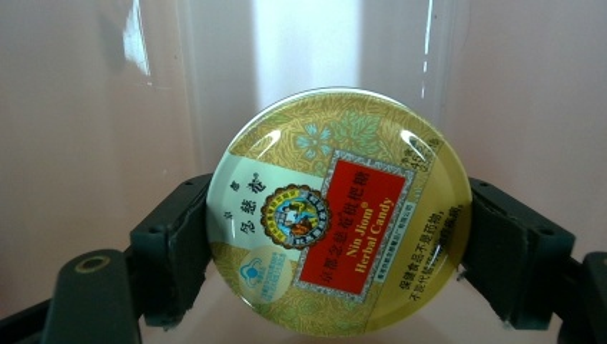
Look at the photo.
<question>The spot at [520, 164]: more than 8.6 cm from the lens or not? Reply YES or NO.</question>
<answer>YES</answer>
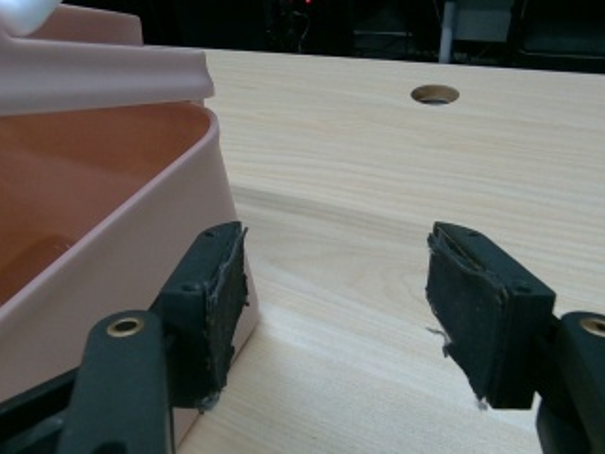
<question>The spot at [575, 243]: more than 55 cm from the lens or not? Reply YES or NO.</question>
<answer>NO</answer>
